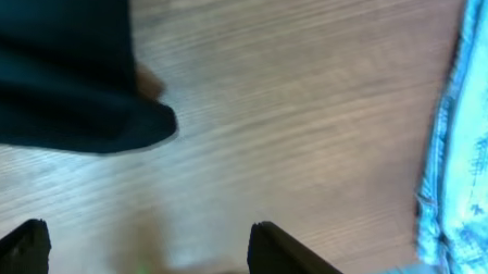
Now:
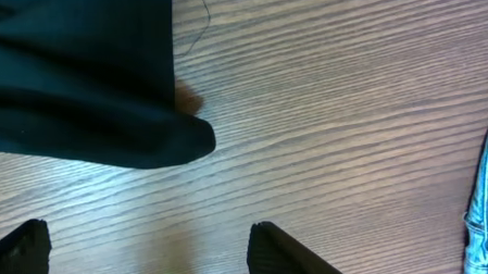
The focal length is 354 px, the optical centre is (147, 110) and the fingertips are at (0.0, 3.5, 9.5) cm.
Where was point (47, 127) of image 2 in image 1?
[4, 116]
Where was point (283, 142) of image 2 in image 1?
[246, 127]
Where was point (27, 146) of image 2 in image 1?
out of view
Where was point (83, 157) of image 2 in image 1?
[43, 146]
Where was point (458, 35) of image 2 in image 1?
[407, 19]
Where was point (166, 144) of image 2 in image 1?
[128, 130]
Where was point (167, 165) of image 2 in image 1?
[131, 152]
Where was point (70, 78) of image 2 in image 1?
[26, 65]
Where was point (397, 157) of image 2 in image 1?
[354, 138]
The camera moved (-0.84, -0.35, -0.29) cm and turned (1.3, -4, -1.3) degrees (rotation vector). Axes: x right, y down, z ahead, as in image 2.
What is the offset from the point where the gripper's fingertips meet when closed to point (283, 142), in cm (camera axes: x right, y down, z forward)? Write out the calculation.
Same point in image 1: (246, 127)
Lens distortion: small
Without the rotation = (246, 127) rotated by (-1.3, 4, 1.3) degrees = (273, 138)
Parallax in x = 273 - 283 = -10 px
Pixels from centre = 273 - 147 = 126 px
Depth = (focal length * move right - pixels from centre * move ahead) / parallax = (354 * (-0.84) - 126 * (-0.29)) / (-10) = (-297.36 - (-36.54)) / (-10) = -260.82 / (-10) = 26.1 cm
Right of the camera = (x - centre x) * depth / focal length = (283 - 147) * 26.1 / 354 = 10.0 cm
Down from the camera = (y - centre y) * depth / focal length = (142 - 110) * 26.1 / 354 = 2.4 cm
Offset = (right, down, depth) - fingertips = (10.0, 2.4, 26.1) - (0.0, 3.5, 9.5) = (10.0, -1.1, 16.6) cm
If I closed now, would that point be between the fingertips? no
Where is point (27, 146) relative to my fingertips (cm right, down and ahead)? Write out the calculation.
Same point in image 1: out of view, so can't triangulate
Estimated depth ≈ 23.9 cm
Right of the camera = (x - centre x) * depth / focal length = (27 - 147) * 23.9 / 354 = -8.1 cm
Down from the camera = (y - centre y) * depth / focal length = (146 - 110) * 23.9 / 354 = 2.4 cm
Offset = (right, down, depth) - fingertips = (-8.1, 2.4, 23.9) - (0.0, 3.5, 9.5) = (-8.1, -1.1, 14.4) cm
If I closed now, would that point be between the fingertips? no
